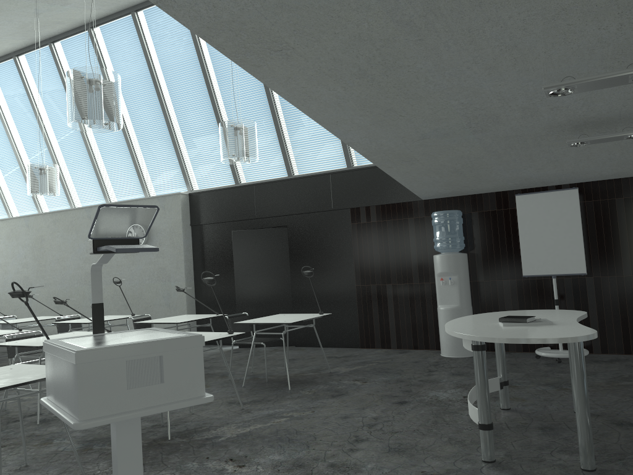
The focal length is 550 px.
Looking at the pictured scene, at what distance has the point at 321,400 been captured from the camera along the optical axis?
4875 mm

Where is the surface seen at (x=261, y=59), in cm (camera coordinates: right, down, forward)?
(-38, -122, 376)

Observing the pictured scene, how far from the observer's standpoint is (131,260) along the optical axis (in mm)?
9544

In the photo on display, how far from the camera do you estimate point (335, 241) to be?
790 centimetres

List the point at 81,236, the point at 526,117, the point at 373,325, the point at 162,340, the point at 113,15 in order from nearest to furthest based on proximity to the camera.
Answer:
the point at 162,340
the point at 526,117
the point at 373,325
the point at 113,15
the point at 81,236

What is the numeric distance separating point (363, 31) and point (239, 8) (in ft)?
2.53

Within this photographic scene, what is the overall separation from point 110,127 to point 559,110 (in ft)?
11.5

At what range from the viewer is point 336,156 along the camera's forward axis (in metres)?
7.90

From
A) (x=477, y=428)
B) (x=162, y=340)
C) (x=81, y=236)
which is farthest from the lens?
(x=81, y=236)

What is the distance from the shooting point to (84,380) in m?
2.03

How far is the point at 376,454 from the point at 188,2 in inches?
116

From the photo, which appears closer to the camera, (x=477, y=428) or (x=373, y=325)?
(x=477, y=428)

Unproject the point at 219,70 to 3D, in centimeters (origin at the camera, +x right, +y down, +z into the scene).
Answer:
(-145, -250, 823)

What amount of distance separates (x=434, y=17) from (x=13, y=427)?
4.52 metres

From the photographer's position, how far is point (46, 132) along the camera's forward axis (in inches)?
404

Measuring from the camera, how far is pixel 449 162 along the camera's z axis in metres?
5.79

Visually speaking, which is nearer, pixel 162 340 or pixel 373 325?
pixel 162 340

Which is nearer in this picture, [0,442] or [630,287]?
[0,442]

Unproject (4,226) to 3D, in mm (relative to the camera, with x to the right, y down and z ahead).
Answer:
(-6435, -236, 11312)

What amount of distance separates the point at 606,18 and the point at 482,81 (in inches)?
36.7

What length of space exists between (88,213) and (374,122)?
7.16 metres

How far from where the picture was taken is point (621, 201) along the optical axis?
6.18m

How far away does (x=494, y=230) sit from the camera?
269 inches
